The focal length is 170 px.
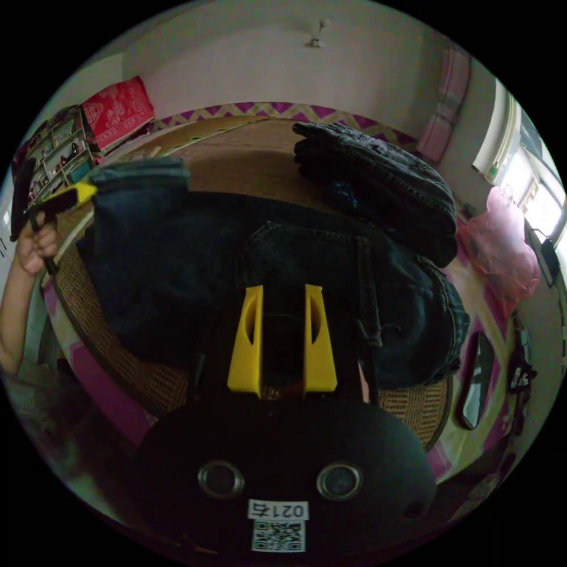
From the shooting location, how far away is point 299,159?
1.320ft

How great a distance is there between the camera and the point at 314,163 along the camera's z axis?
372 mm

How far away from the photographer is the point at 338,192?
329 millimetres
